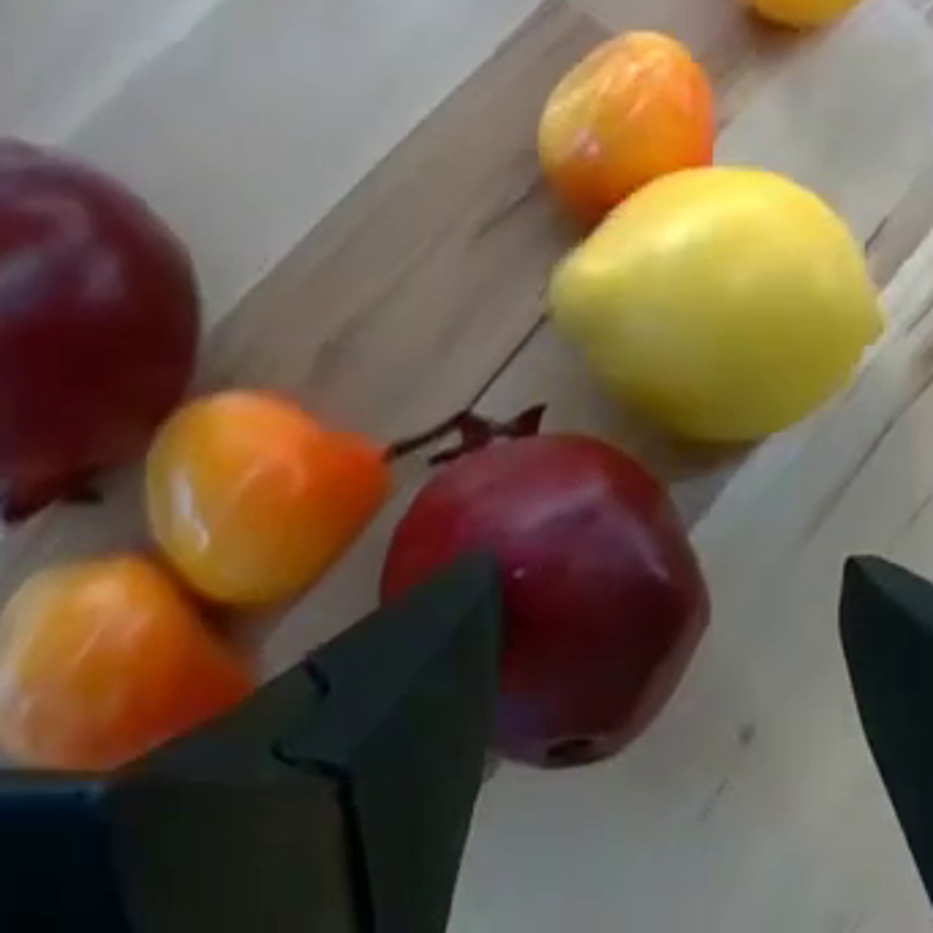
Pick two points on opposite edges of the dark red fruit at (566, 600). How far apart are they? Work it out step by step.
Real span ~ 4.5 cm
Opposite edges: (458, 458), (654, 716)
Apparent span = sqrt((654 - 458)**2 + (716 - 458)**2) = 324 px
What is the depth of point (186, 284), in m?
0.133
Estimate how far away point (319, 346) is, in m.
0.155
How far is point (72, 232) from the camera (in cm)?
11.9
